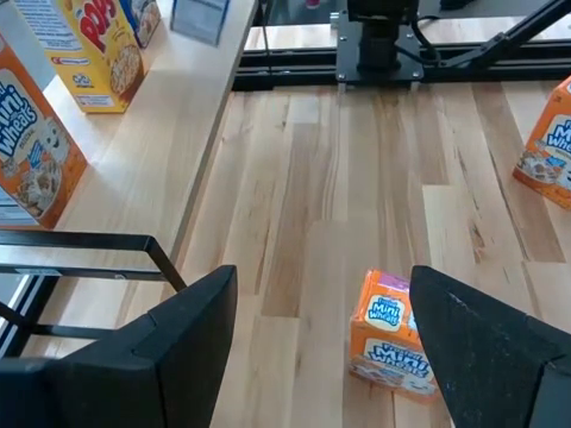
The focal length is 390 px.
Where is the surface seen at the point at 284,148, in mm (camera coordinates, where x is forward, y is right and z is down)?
(524, -1, -90)

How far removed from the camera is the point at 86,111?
362mm

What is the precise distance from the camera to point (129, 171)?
1.033ft

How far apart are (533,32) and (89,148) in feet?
1.820

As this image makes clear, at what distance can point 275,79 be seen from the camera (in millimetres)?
601

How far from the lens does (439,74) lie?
563 mm

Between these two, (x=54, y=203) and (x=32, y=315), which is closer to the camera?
(x=54, y=203)

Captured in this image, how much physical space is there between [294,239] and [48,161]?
0.811ft

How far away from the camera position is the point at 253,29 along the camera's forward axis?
71.3 cm

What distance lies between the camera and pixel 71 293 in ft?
1.386

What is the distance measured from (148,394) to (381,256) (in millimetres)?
374

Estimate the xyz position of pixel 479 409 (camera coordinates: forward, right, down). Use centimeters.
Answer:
(7.3, 3.8, 3.8)

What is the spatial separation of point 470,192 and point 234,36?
32.2cm

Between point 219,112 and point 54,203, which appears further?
point 219,112

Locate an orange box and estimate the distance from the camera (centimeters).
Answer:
(394, 335), 23.7 centimeters

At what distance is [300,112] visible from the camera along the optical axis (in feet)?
1.858

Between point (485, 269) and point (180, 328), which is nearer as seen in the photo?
point (180, 328)

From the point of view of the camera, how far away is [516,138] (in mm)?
487
